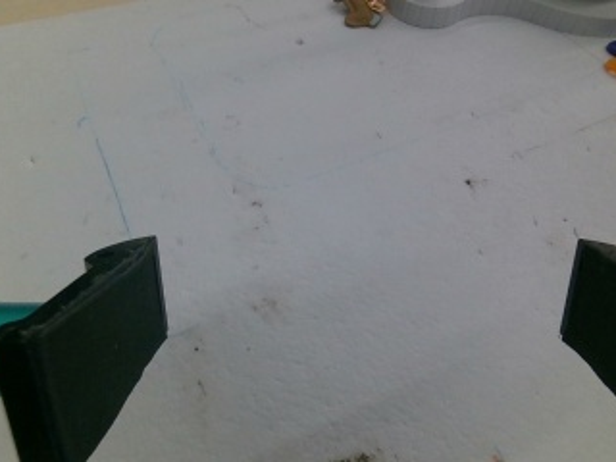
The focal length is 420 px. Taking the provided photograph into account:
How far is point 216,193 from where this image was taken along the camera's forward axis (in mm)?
215

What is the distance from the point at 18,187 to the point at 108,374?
187 millimetres

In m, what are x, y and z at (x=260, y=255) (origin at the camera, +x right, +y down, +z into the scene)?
(-0.022, 0.011, 0.196)

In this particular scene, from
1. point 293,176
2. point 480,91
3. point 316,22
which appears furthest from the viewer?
point 316,22

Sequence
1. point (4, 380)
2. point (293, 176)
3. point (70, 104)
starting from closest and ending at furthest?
point (4, 380) → point (293, 176) → point (70, 104)

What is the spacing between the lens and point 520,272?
7.68 inches

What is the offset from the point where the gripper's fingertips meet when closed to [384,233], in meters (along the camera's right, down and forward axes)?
(0.024, -0.006, 0.092)

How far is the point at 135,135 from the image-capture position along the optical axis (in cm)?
23.6

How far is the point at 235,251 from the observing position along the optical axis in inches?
7.75

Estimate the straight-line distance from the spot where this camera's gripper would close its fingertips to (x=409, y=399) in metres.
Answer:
0.08

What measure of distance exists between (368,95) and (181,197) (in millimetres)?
133

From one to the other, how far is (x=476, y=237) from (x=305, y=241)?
8.5 cm

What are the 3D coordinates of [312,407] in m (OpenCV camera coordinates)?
(0.002, 0.067, 0.160)

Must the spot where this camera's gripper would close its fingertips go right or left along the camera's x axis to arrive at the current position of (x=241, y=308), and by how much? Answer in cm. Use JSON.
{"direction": "left", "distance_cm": 4.2}

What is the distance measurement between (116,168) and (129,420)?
0.419 feet

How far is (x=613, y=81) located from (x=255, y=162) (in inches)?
10.13

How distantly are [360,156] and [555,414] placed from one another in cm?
15.1

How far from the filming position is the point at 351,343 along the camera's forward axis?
6.85 inches

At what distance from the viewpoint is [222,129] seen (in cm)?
24.1

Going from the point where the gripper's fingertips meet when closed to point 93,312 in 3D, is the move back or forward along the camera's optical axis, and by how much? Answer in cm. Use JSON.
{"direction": "back", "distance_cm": 4.6}

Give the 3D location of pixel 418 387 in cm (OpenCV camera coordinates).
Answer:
(4.4, 6.2, 16.4)

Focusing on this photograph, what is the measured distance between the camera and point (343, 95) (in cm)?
26.2

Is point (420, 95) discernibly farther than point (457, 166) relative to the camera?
Yes

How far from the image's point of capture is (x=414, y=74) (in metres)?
0.28

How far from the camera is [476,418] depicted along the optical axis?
15.9 centimetres

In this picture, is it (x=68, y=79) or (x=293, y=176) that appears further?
(x=68, y=79)
